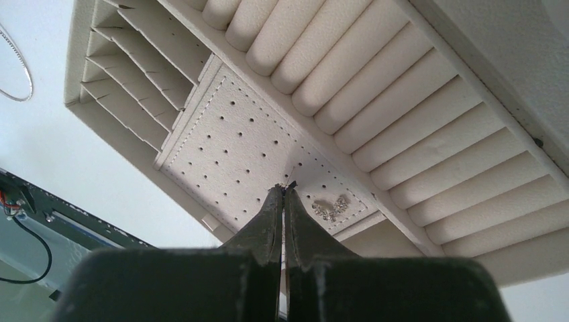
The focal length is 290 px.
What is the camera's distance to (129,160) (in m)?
0.182

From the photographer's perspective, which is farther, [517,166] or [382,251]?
[382,251]

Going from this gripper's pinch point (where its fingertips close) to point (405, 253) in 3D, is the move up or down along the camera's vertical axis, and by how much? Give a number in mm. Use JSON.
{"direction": "down", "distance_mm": 29}

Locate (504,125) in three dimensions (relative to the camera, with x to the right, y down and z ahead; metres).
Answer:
(0.073, -0.012, 0.096)

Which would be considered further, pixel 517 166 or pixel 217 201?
pixel 217 201

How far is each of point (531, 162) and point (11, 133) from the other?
581 millimetres

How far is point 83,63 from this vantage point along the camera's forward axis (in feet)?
0.520

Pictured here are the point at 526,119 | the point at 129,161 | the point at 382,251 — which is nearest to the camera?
the point at 526,119

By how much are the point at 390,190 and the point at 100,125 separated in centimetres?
17.6

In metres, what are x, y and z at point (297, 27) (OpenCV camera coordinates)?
(0.004, -0.053, 0.115)

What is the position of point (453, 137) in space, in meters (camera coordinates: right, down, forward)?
(0.067, -0.009, 0.115)

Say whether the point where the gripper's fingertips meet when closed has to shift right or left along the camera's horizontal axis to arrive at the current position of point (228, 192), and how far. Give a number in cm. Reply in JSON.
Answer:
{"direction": "left", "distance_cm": 3.4}

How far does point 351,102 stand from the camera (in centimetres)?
12.4

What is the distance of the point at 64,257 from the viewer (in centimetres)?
63.2

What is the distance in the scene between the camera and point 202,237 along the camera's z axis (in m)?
0.368

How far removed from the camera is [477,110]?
0.107 metres

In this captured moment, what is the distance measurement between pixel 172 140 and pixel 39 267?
0.874 metres

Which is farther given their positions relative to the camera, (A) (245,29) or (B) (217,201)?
(B) (217,201)

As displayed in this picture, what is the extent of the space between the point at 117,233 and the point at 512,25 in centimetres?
52.9

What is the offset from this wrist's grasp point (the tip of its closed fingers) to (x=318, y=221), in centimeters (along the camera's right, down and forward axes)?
(1.9, 1.6, 1.0)

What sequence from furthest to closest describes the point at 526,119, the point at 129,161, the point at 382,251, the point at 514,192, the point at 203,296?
the point at 129,161
the point at 382,251
the point at 514,192
the point at 526,119
the point at 203,296

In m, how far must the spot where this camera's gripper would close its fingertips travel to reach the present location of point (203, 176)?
0.058

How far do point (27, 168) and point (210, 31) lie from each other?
0.508 metres

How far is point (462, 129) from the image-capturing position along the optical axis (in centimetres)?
11.2

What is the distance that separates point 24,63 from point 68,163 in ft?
0.465

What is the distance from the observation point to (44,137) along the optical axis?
384mm

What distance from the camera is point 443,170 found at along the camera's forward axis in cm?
12.5
